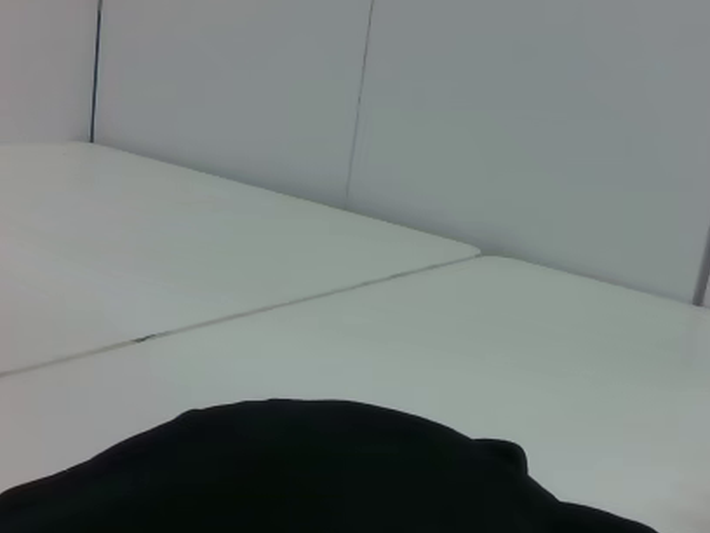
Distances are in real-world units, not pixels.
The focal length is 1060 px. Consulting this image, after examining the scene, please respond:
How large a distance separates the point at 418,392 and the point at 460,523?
18.0 centimetres

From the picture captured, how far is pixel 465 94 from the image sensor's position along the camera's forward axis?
1.042m

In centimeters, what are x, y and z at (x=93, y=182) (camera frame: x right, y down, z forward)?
(-26.7, -8.6, 107.9)

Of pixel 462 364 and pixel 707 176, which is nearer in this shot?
pixel 462 364

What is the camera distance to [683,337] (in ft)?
2.736

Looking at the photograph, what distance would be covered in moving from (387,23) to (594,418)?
0.570 m

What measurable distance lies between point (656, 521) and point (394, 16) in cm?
68.6

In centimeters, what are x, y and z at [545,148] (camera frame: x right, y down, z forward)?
(17.9, -11.1, 100.7)

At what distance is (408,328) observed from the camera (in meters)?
0.753

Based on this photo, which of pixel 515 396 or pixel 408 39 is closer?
pixel 515 396

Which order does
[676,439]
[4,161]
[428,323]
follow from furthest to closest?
[4,161] > [428,323] > [676,439]

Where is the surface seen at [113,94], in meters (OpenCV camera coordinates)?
(-0.290, -0.206, 1.274)

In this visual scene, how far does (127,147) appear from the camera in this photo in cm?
127.6

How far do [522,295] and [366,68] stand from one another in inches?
13.07

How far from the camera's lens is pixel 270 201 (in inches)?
43.98

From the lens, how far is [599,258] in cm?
99.2

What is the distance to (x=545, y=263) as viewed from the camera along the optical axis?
101.6 centimetres

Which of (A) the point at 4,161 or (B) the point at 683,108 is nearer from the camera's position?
(B) the point at 683,108

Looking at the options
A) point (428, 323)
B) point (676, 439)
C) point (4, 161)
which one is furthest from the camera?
point (4, 161)

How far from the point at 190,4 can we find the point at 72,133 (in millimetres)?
223

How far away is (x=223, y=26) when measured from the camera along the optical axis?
118.0cm

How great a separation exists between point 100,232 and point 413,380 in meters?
0.363

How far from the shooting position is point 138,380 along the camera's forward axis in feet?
1.912
